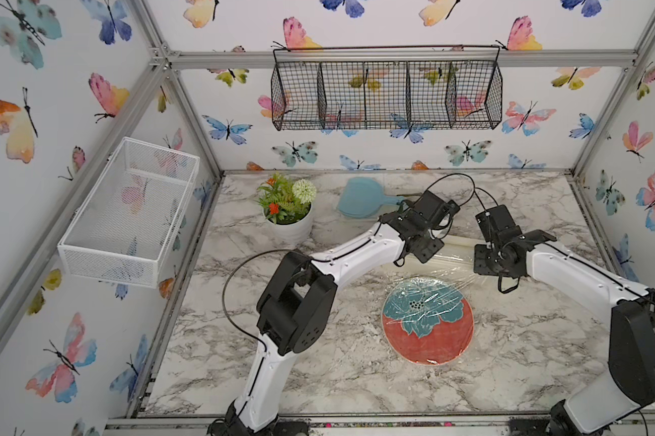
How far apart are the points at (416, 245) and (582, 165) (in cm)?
80.7
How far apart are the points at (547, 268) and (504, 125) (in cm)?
65.4
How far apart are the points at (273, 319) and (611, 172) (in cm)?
106.6
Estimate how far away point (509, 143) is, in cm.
117.8
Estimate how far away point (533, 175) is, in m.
1.231
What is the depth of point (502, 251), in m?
0.675
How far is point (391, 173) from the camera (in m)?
1.240
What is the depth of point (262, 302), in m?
0.561
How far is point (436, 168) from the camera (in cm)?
126.7
